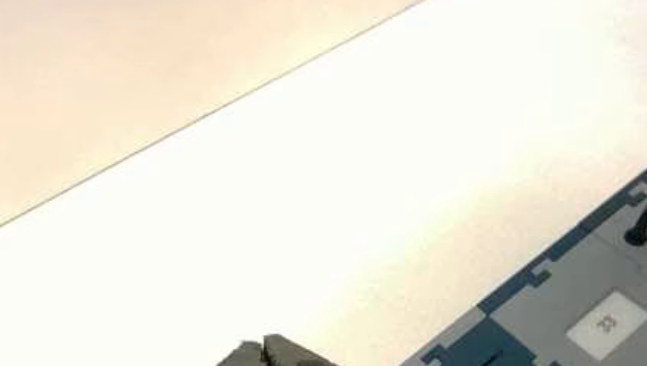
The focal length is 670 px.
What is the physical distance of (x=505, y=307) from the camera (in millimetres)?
436

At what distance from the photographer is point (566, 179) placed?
0.63m

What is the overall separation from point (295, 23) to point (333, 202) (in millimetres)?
214

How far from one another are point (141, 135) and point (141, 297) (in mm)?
190

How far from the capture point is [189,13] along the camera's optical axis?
0.62 meters

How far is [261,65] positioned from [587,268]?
39.8 centimetres

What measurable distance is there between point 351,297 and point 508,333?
0.15 meters

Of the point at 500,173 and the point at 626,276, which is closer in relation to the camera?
the point at 626,276

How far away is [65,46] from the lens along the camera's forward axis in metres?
0.55

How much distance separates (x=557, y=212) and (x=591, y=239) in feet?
0.43

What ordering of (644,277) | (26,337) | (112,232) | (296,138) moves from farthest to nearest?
(296,138)
(112,232)
(26,337)
(644,277)

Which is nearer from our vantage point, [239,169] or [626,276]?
[626,276]

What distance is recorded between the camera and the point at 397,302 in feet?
1.78

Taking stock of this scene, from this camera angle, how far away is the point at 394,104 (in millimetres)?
701

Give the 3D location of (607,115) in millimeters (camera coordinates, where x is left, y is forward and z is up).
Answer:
(-263, 682, 61)

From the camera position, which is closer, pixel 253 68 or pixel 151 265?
pixel 151 265

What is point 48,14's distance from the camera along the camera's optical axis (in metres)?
0.53

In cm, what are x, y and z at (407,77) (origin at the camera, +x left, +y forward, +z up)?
(-8.3, 73.0, 10.8)

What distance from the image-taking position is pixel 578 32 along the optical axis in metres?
0.77

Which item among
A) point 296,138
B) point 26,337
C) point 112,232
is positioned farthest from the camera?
point 296,138

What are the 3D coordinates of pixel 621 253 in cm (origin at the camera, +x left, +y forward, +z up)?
(-19.1, 46.3, -4.8)

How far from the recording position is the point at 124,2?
570 millimetres

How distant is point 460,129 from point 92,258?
0.37 meters
